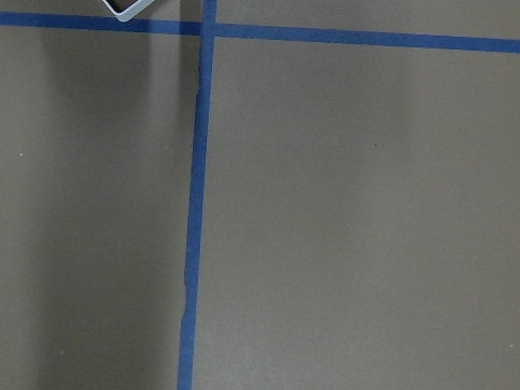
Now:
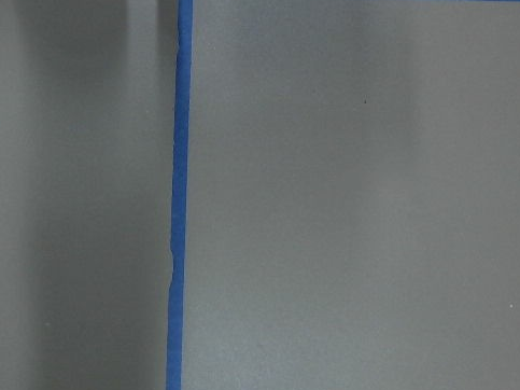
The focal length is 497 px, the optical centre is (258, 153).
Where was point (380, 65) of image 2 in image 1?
[391, 110]
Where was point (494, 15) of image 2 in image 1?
[501, 66]
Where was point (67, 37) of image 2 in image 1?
[92, 73]
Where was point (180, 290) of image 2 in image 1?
[192, 322]
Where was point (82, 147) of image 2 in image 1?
[102, 179]
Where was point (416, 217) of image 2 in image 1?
[422, 257]
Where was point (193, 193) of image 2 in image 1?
[208, 228]
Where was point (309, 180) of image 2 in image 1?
[320, 218]
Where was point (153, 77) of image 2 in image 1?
[173, 114]
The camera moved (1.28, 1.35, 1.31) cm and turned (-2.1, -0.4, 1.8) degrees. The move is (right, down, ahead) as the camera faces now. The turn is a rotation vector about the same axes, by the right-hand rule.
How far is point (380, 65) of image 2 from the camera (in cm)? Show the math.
Match in image 1: (391, 110)
Lens distortion: small
With the camera's turn undone = (391, 110) rotated by (2.1, 0.4, -1.8) degrees = (394, 87)
Parallax in y = 87 - 65 = 22 px
Pixels from centre = 87 - 153 = -66 px
Depth = (focal length × move down - pixels from centre × move ahead) / parallax = (497 × 1.35 - (-66) × 1.31) / 22 = (670.95 - (-86.46)) / 22 = 757.41 / 22 = 34.4 cm
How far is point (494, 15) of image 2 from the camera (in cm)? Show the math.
Match in image 1: (501, 66)
Lens distortion: small
With the camera's turn undone = (501, 66) rotated by (2.1, 0.4, -1.8) degrees = (504, 39)
Parallax in y = 39 - 15 = 24 px
Pixels from centre = 39 - 153 = -114 px
Depth = (focal length × move down - pixels from centre × move ahead) / parallax = (497 × 1.35 - (-114) × 1.31) / 24 = (670.95 - (-149.34)) / 24 = 820.29 / 24 = 34.2 cm
